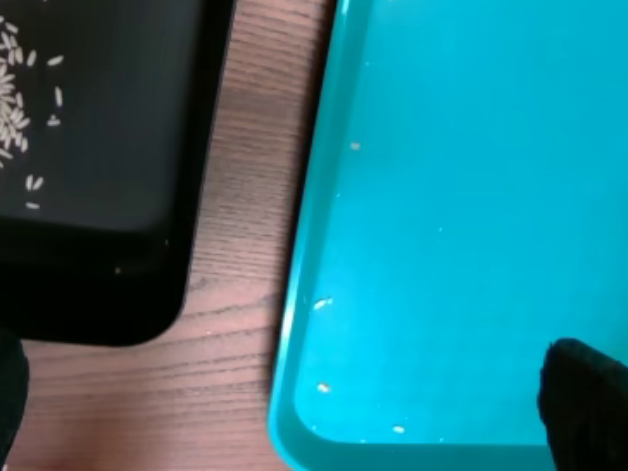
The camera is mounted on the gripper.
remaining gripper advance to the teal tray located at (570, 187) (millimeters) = 160
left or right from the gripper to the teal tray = right
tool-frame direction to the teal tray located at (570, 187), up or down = down
